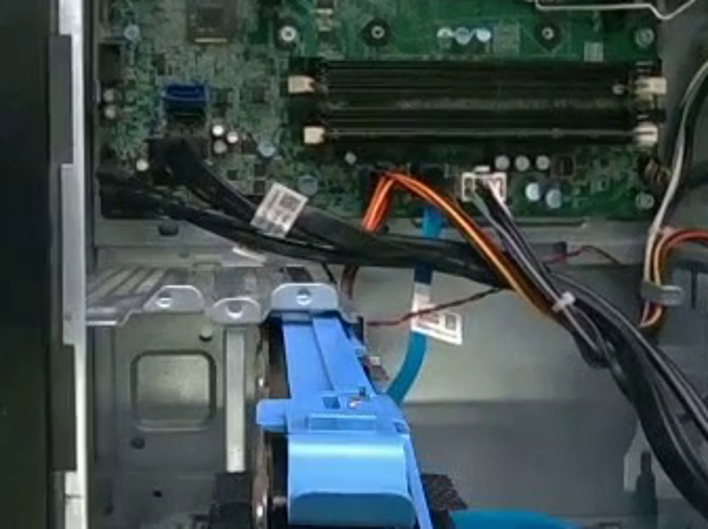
1. Could you check which is nearer to the camera, the blue rail at pixel x=343, y=517 or point x=255, y=204?
The blue rail at pixel x=343, y=517
2. Could you check which is nearer to the camera, point x=318, y=181 or point x=364, y=506?
Point x=364, y=506
3. Could you check which is nearer to the camera, point x=257, y=93 or point x=234, y=198?
Point x=234, y=198
4. In three-dimensional space, how far apart are the blue rail at pixel x=343, y=517 and point x=234, y=198, in inches?
~7.3 inches
5. Point x=364, y=506 from point x=318, y=181, distance, in inches?
~9.6 inches
